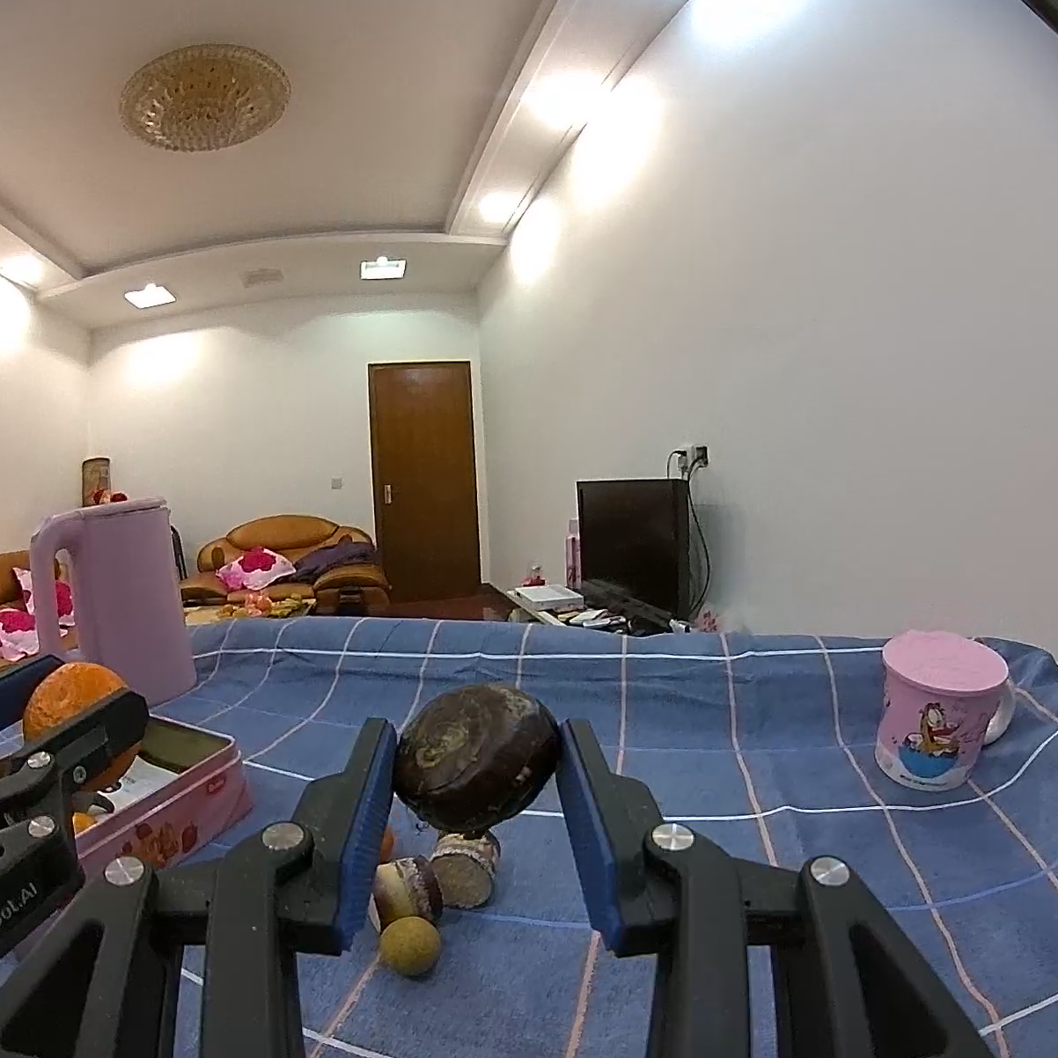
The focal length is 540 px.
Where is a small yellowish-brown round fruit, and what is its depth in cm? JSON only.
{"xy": [409, 946], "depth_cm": 18.3}
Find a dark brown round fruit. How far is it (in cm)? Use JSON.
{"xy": [477, 755], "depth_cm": 10.7}
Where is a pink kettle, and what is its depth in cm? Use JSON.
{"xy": [125, 588], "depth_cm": 47.5}
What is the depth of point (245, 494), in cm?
419.0
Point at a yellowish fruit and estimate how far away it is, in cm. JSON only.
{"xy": [77, 684], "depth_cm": 14.3}
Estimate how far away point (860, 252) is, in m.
0.81
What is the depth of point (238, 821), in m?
0.30
